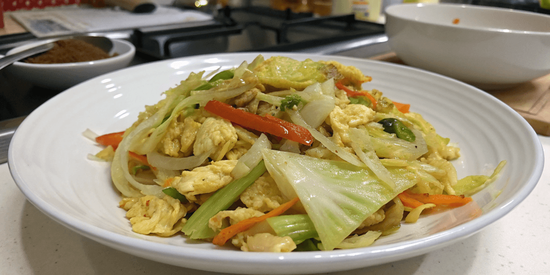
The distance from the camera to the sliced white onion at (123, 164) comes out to 22.0 centimetres.
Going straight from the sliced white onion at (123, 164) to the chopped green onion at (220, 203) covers 6.2 centimetres.
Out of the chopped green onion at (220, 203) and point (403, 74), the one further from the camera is point (403, 74).
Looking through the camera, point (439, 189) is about 20.4 centimetres away.
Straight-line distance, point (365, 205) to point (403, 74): 15.3 centimetres.
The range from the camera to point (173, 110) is 23.2 centimetres.
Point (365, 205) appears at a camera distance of 18.0 centimetres.
